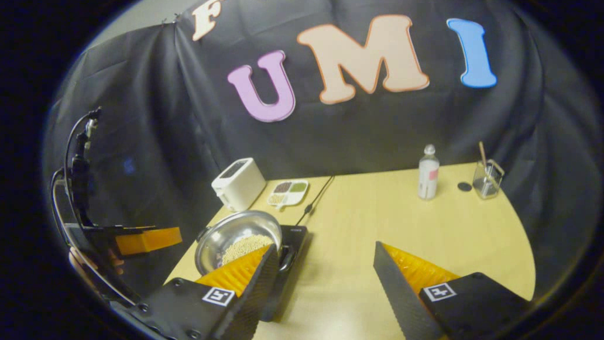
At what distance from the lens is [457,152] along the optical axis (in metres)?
0.532

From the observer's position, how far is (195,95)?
0.702m

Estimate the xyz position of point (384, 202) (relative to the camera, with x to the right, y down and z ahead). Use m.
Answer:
(0.261, 0.120, 0.549)

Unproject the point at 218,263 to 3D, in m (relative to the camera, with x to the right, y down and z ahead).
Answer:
(-0.231, 0.276, 0.402)

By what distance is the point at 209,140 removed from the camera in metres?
0.835

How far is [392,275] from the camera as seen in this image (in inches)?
3.66

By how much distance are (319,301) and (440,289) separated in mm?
379

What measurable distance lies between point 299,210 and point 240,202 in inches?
10.17

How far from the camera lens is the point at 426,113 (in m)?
0.509

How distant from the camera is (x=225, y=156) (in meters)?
0.870

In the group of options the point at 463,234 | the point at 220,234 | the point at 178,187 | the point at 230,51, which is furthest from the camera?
the point at 178,187

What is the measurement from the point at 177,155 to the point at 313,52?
2.581 feet

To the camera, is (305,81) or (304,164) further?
(304,164)

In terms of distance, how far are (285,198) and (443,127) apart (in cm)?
67.9

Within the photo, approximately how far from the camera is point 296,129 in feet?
2.322

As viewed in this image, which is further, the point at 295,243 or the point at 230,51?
the point at 230,51

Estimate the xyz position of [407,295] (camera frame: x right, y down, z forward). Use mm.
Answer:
(53, 76, 65)

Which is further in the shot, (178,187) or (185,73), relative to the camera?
(178,187)

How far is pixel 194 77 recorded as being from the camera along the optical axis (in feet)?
2.126

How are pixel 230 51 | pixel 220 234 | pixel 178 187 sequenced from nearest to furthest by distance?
pixel 220 234, pixel 230 51, pixel 178 187

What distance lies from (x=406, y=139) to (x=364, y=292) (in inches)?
22.54

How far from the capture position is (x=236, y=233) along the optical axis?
1.583 feet

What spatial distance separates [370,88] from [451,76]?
0.997 ft
